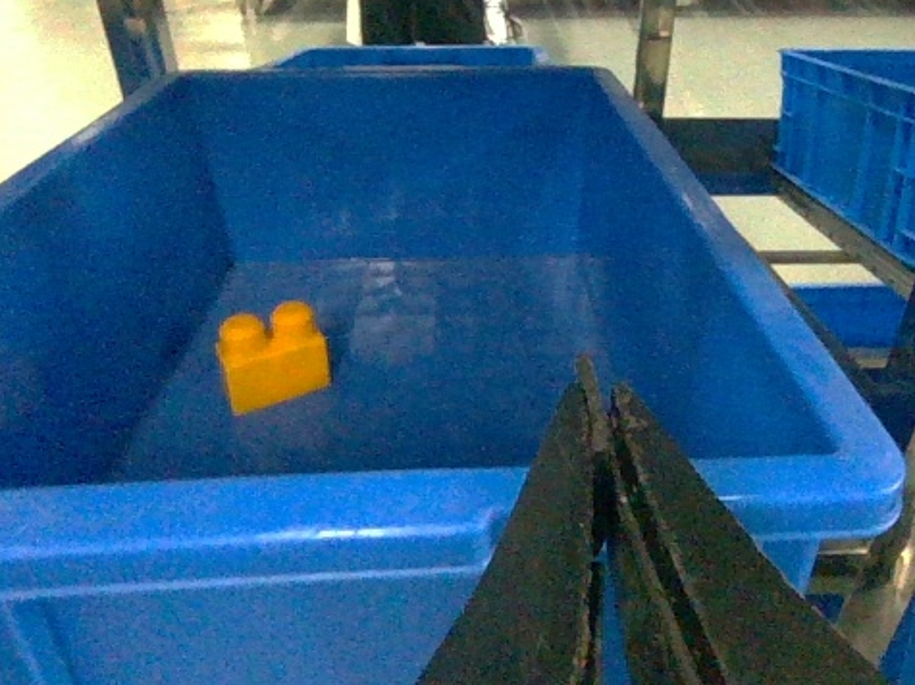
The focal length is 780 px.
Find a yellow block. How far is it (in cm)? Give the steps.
Position in the image: (282, 366)
Opposite edges: (223, 368), (323, 342)
Size in the image = sqrt((323 - 223)^2 + (368 - 342)^2) = 103 px
Real size ≈ 6.2 cm
Distance = focal length * real size / size in the image = 780 * 6.2 / 103 = 47.0 cm
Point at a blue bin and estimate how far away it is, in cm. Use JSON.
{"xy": [187, 520], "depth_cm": 18.9}
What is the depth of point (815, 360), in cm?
25.6
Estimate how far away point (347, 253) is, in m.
0.687
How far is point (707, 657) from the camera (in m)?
0.064
